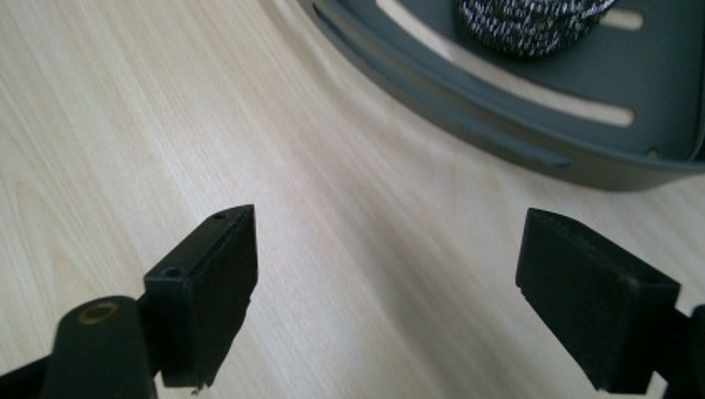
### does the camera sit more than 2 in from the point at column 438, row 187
Yes

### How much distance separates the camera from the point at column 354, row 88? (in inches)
About 6.3 in

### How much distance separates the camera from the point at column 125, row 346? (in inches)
About 2.1 in

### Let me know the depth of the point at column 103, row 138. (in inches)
About 6.9 in

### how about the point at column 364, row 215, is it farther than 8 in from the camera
No

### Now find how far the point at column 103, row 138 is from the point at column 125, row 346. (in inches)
About 6.3 in

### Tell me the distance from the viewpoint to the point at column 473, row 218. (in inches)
About 5.8 in

